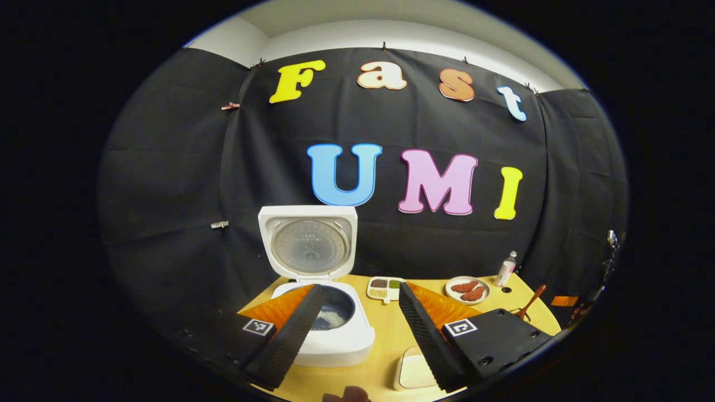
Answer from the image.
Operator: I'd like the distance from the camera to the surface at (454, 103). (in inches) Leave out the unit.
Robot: 23.7
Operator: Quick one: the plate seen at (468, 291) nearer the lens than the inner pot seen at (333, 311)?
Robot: No.
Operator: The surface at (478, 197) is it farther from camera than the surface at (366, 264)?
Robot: No.
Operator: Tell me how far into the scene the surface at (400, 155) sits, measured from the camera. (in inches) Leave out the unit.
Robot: 27.5
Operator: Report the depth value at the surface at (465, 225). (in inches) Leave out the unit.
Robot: 26.9
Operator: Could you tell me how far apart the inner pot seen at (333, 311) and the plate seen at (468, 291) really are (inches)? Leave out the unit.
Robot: 21.0
